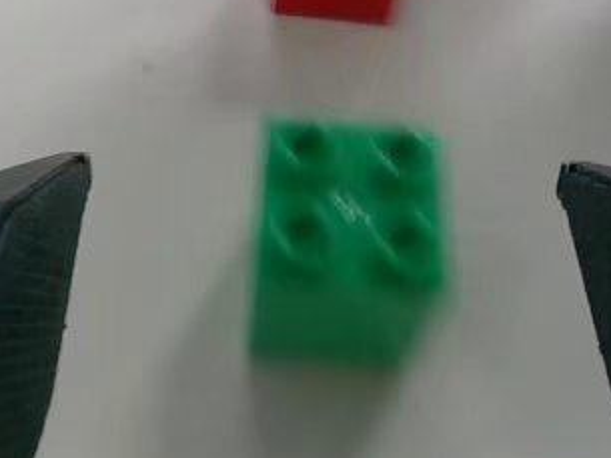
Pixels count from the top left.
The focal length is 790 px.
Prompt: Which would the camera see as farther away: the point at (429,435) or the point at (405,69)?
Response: the point at (405,69)

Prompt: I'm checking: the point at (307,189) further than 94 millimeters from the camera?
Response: yes

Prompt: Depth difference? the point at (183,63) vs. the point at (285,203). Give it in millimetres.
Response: roughly 62 millimeters

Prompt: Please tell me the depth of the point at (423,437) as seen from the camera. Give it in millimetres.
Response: roughly 140 millimeters

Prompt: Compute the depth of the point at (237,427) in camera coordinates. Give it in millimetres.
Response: roughly 142 millimeters

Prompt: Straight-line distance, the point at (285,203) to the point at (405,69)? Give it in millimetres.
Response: roughly 76 millimeters

